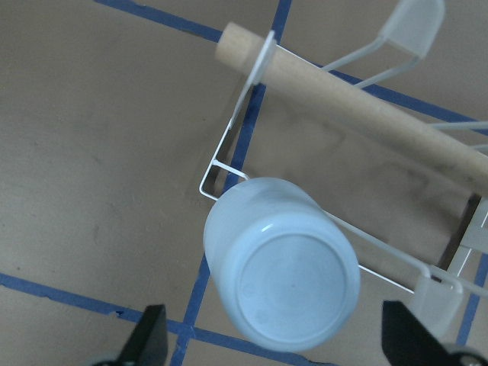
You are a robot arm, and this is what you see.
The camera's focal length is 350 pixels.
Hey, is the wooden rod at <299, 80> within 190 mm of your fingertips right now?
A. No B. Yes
B.
